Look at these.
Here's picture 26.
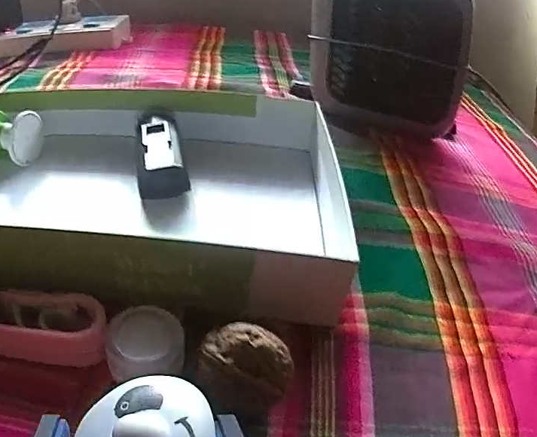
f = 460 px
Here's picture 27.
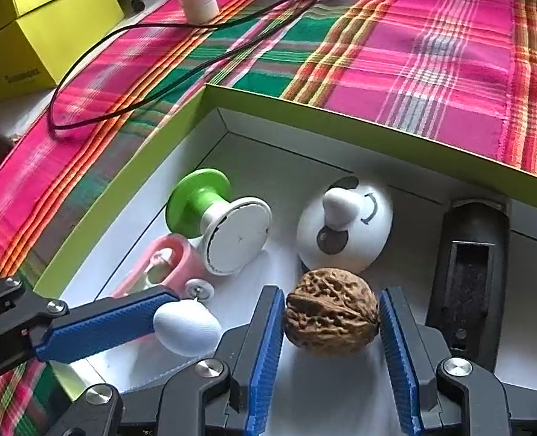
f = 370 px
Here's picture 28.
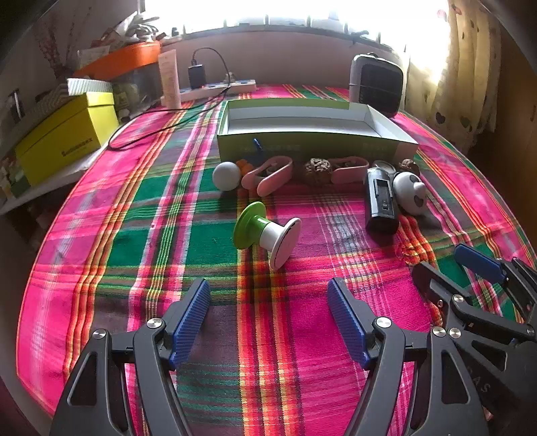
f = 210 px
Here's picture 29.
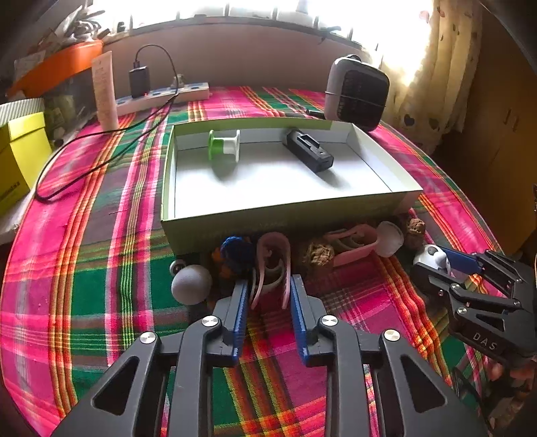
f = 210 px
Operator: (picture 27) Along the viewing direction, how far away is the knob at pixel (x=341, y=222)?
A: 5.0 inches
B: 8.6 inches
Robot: A
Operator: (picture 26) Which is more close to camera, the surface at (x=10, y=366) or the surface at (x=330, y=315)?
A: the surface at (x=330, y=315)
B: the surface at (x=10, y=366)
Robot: B
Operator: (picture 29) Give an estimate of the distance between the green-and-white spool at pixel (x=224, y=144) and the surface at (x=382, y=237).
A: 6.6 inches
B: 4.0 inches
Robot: A
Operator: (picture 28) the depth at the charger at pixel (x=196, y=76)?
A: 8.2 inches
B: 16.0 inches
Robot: B
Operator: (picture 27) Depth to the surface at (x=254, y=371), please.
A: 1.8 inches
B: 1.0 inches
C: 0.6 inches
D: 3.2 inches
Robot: D
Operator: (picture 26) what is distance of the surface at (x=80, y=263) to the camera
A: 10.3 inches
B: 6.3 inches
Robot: B
